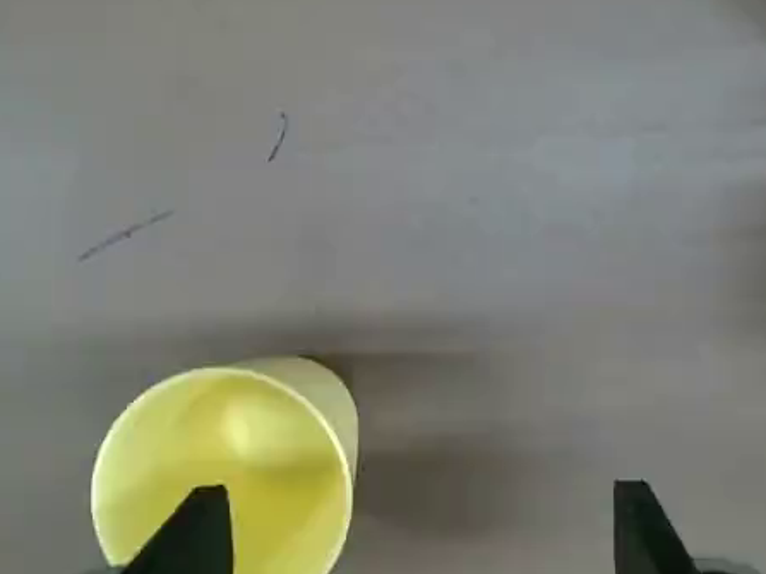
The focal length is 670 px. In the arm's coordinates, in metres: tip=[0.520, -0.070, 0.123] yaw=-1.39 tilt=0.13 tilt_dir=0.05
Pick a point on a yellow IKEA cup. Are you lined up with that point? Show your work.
Yellow IKEA cup: pixel (266, 430)
Going straight down, the gripper lands at: (440, 391)
Gap right in the image ≈ -0.068 m
Gap up in the image ≈ -0.012 m
Image right, in the arm's axes = (cos(yaw), sin(yaw)) = (cos(-1.39), sin(-1.39)) = (0.180, -0.984)
Image up, in the arm's axes = (-sin(yaw), cos(yaw)) = (0.984, 0.180)
Move = gap right · image right + gap up · image up = -0.068 · (0.180, -0.984) + (-0.012) · (0.984, 0.180) = (-0.024, 0.065) m
New position = tip + move = (0.520, -0.070) + (-0.024, 0.065) = (0.496, -0.005) m
Distance to move = √((-0.024)² + 0.065²) = 0.069 m
Lined up (within 0.02 m)? 0.069 ≥ 0.02, so no
